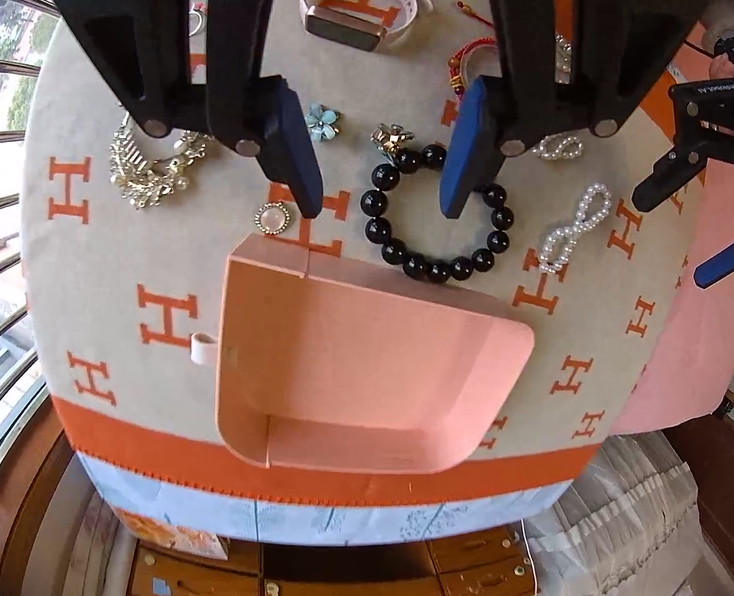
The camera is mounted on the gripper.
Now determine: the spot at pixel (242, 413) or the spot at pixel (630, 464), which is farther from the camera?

spot at pixel (630, 464)

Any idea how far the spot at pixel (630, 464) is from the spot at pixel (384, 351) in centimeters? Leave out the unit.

177.3

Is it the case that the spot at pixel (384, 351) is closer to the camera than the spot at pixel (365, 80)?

no

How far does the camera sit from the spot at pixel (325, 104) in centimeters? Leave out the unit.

15.6

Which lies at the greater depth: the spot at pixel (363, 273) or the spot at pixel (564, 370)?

spot at pixel (564, 370)

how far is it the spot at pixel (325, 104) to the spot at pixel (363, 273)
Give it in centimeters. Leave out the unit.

9.8

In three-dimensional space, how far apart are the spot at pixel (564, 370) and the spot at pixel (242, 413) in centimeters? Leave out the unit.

27.9

